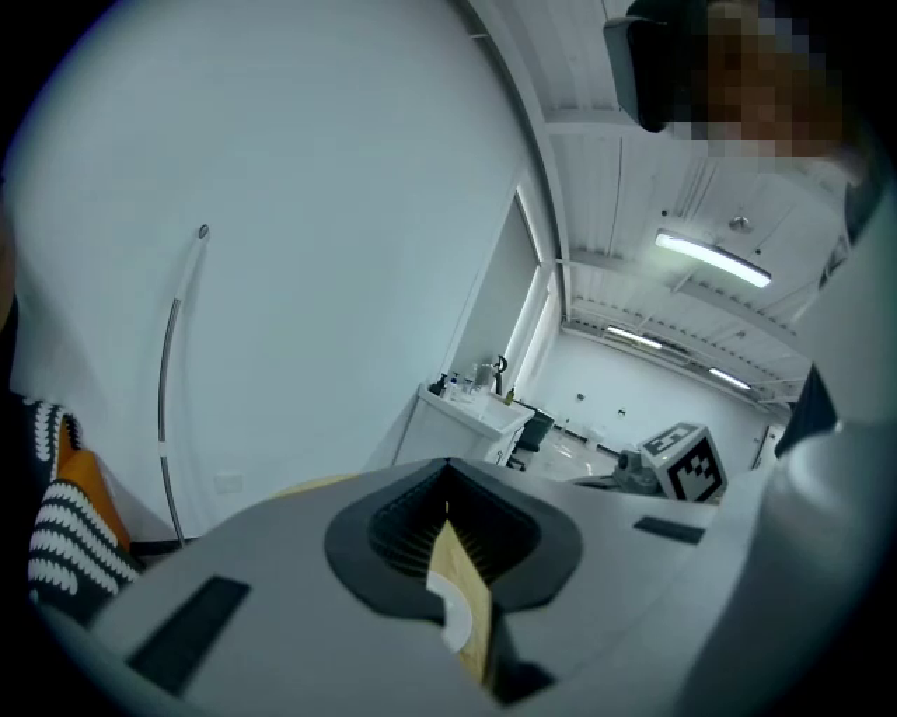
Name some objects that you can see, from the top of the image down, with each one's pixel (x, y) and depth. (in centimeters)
1. black office chair: [537, 427], 190.9 cm
2. white cabinet: [489, 430], 91.3 cm

